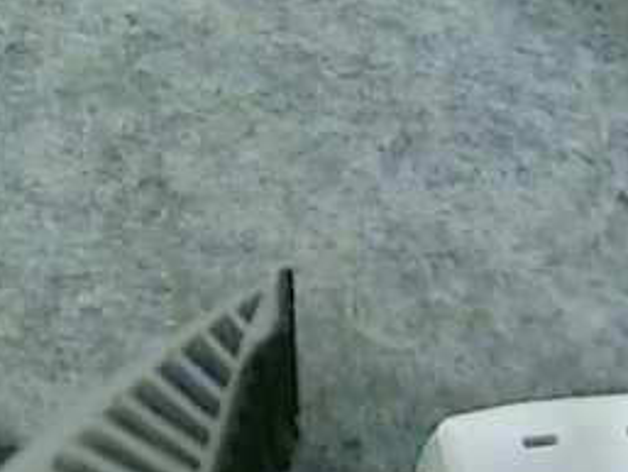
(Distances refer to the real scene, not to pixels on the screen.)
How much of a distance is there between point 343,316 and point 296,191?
33 mm

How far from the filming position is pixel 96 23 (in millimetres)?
266

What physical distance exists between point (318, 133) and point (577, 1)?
102 millimetres

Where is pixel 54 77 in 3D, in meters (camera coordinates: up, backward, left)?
(0.036, -0.253, 0.058)

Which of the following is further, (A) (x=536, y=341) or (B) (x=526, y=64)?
(B) (x=526, y=64)

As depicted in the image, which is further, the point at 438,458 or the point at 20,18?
the point at 20,18

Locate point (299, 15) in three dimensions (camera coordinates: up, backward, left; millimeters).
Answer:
(57, -283, 4)

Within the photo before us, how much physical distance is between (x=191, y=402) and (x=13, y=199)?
0.141 metres

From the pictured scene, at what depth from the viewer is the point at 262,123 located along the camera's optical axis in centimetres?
25.8

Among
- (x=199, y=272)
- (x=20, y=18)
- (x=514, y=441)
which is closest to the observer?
(x=514, y=441)

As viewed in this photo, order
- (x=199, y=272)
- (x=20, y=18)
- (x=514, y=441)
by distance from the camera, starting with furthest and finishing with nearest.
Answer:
1. (x=20, y=18)
2. (x=199, y=272)
3. (x=514, y=441)

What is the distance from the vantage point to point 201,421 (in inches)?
3.93

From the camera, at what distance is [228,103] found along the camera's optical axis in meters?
0.259

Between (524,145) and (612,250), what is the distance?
35 millimetres

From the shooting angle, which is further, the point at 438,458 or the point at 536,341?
the point at 536,341

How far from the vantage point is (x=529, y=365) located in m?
0.234

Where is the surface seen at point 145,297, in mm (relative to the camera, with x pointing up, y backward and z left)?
(-12, -224, 33)

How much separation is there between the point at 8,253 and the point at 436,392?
0.291 ft

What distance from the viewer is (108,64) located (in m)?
0.259

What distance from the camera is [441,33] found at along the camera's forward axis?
0.953ft

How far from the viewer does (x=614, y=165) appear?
0.902 feet

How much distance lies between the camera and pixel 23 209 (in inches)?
9.07

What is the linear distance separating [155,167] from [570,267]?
9.6cm
